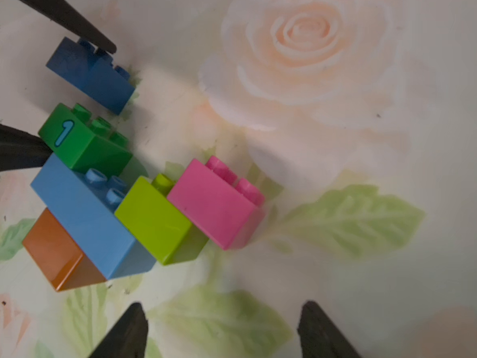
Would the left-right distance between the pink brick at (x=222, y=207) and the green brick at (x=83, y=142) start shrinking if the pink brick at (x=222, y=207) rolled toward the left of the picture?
yes
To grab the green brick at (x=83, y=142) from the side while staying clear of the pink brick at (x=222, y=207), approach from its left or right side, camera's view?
left
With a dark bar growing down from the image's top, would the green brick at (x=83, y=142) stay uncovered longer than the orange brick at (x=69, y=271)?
no
